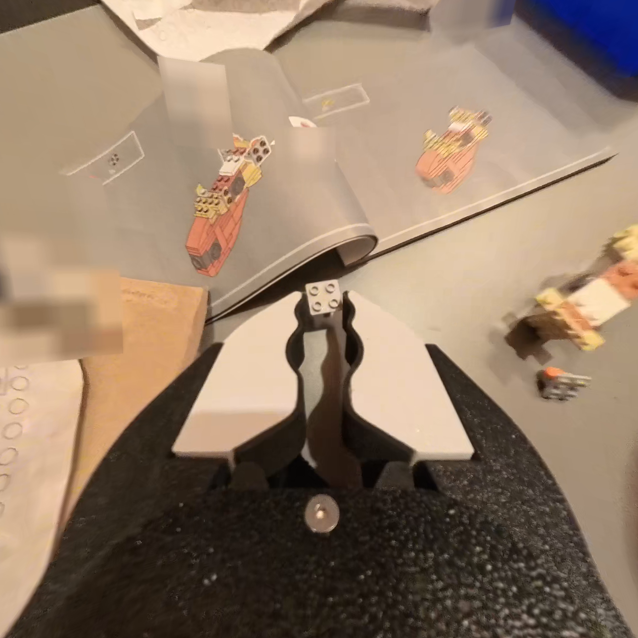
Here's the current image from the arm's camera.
In this image, the depth of the surface at (x=593, y=270) is roughly 6.5 inches.
The estimated depth of the surface at (x=74, y=136) from the camera is 7.6 inches.
The camera depth at the surface at (x=401, y=24) is 8.6 inches.
The distance from the surface at (x=74, y=136) to the surface at (x=173, y=323) is 6.1 inches.
The 3D distance between the surface at (x=158, y=424) and the surface at (x=401, y=24) comes to 12.3 inches.
Comparing the surface at (x=173, y=323) and the surface at (x=370, y=362), the smaller distance from the camera belongs to the surface at (x=370, y=362).
Looking through the camera, the surface at (x=158, y=424) is about 2.7 inches away.
